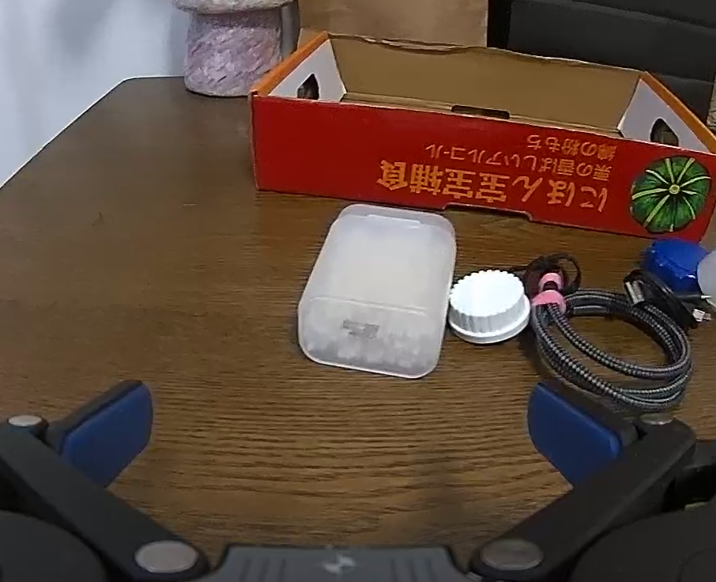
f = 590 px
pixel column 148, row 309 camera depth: 29.7 centimetres
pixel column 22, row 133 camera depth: 72.9 centimetres
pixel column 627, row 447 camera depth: 8.7 centimetres
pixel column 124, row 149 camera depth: 47.0 centimetres
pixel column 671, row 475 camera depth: 8.1 centimetres
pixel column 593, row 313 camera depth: 30.5 centimetres
